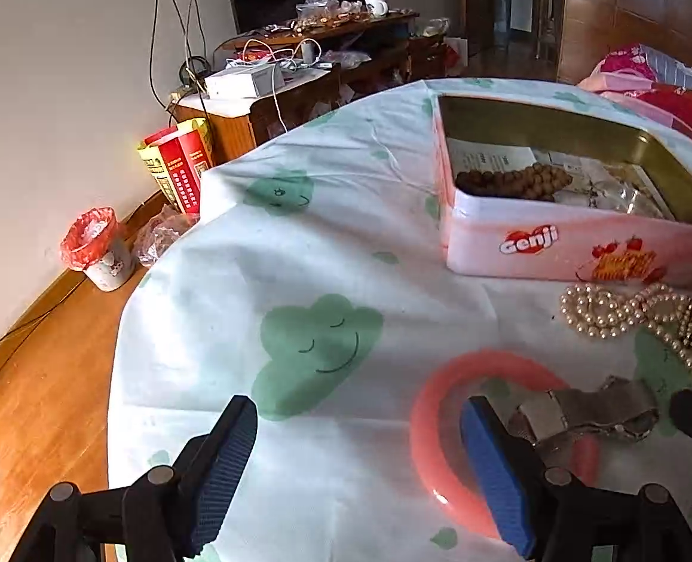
**Tell me how far it is between the surface at (121, 149) and the surface at (457, 299).**
~1.382 metres

**How far does the surface at (379, 316) sit from the surface at (84, 154)?**
~1.341 metres

**Give me the range from the camera to the surface at (84, 154).**
~0.996 metres

**Is the distance from the camera to the surface at (531, 509) smaller than the distance from the camera to the surface at (457, 299)?**
yes

**camera to the surface at (226, 298) distance pls**
~0.168 metres

**Which lies at the greater depth: the surface at (599, 229) or the surface at (121, 149)?**
the surface at (121, 149)

